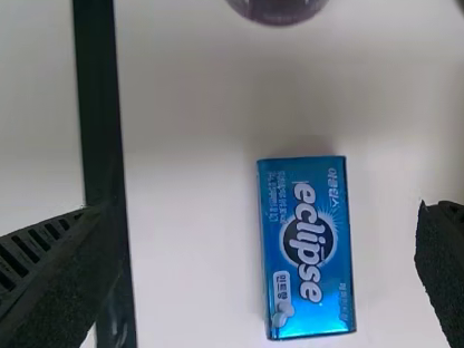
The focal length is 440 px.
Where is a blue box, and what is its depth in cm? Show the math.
Location: (302, 191)
Edge pixels: (301, 158), (311, 335)
Apparent size = √((311 − 301)² + (335 − 158)²) = 177 px
Physical size ≈ 7.4 cm
Depth = focal length × physical size / apparent size = 440 × 7.4 / 177 = 18.4 cm
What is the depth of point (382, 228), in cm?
21.0
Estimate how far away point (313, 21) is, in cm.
20.6
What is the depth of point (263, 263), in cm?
18.4
